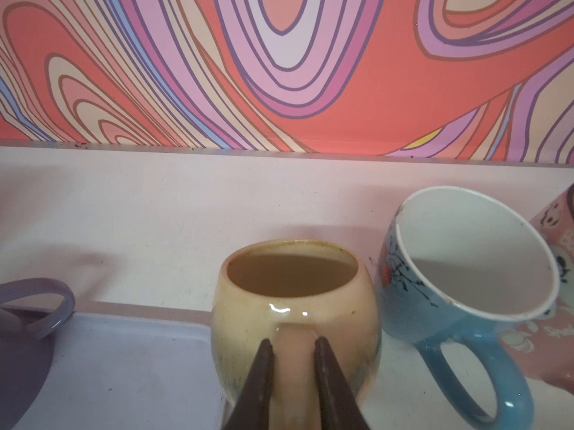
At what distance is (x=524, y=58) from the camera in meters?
0.272

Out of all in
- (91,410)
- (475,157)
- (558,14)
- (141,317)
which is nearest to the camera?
(91,410)

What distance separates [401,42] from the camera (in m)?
0.272

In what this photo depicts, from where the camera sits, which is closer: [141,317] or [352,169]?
[141,317]

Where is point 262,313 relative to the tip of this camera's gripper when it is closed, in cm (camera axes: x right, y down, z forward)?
(-1.0, -1.2, 0.6)

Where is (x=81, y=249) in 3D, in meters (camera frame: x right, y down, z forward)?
(-0.215, 0.034, 0.256)

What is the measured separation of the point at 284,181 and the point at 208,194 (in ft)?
0.317

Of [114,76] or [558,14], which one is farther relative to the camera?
[114,76]

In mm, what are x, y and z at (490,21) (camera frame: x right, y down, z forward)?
(216, -192, 252)

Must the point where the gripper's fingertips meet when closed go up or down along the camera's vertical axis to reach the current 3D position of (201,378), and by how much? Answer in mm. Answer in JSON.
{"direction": "down", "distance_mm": 65}

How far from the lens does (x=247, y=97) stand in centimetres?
33.1

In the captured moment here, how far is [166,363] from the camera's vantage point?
0.189 metres

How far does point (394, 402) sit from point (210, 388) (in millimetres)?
135

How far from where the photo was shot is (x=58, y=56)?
31.1 centimetres

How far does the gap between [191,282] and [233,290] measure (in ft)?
0.464

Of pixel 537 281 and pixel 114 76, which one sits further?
pixel 114 76

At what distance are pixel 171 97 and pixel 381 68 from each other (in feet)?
0.922

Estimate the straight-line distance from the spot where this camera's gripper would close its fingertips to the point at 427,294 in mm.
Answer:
77

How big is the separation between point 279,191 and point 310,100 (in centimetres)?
12.7

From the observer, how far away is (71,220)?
0.281m

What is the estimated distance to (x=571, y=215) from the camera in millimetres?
127

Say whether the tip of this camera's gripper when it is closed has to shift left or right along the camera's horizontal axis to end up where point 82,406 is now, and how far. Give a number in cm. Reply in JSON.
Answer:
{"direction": "left", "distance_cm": 14.5}

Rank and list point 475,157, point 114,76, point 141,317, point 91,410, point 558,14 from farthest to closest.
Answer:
point 475,157 > point 114,76 > point 558,14 > point 141,317 > point 91,410

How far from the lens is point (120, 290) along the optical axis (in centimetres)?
22.8

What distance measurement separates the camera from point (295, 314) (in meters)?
0.098

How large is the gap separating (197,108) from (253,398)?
0.363 m

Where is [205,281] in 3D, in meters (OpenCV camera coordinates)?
(-0.078, 0.060, 0.232)
